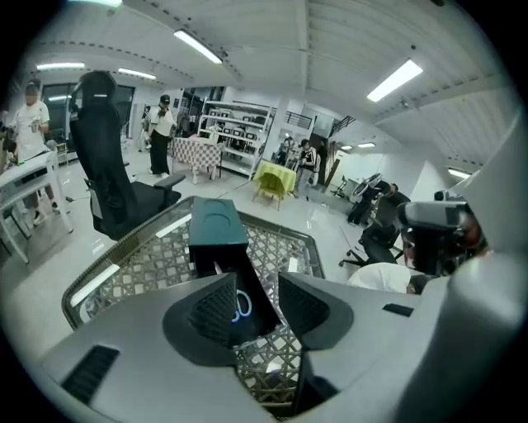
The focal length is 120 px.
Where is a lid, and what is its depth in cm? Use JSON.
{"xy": [217, 221], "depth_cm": 35.8}
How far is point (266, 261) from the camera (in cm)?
38.1
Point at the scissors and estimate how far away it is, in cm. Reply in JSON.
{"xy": [242, 306], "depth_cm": 24.6}
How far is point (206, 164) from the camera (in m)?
2.176
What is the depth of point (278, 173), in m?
1.760
